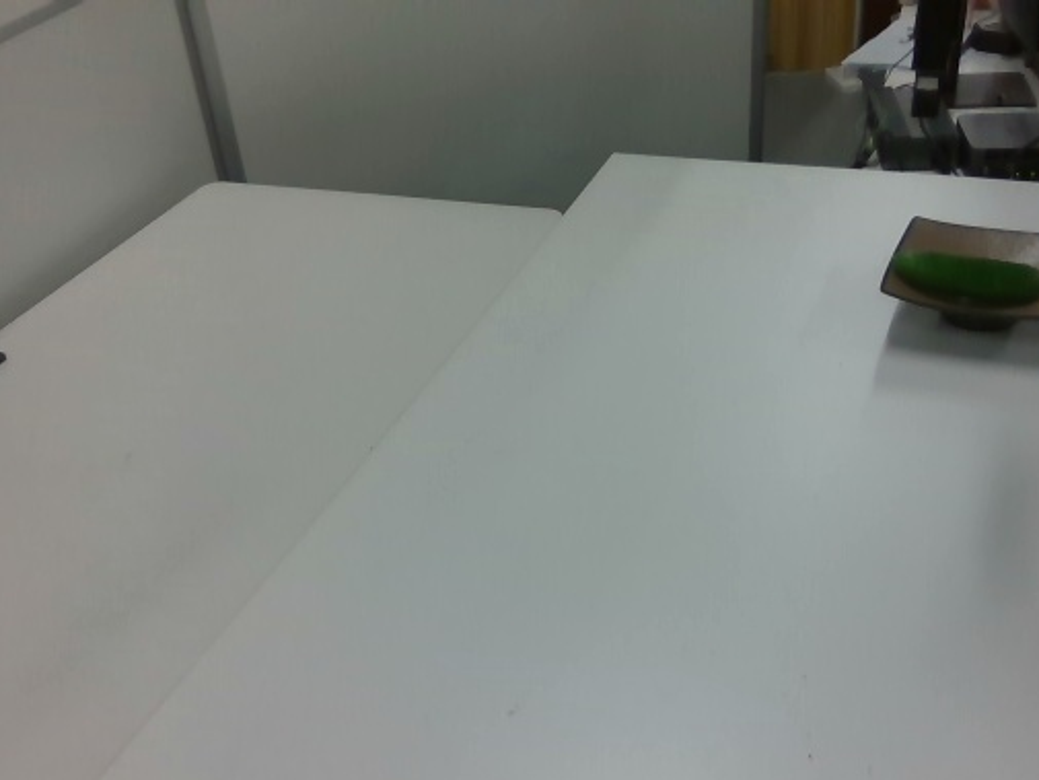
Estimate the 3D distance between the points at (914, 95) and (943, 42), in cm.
6.0
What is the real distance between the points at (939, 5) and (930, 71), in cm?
5.0
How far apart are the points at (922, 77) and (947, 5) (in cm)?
6.3
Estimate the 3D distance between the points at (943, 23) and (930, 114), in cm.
8.3
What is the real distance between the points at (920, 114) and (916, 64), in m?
0.056
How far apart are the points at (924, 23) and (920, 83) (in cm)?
5.4
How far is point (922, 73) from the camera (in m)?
1.020
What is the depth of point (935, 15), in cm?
98.3
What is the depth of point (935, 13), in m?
0.982
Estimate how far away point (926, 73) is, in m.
1.017
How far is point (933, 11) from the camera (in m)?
0.982
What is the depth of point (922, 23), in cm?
98.8
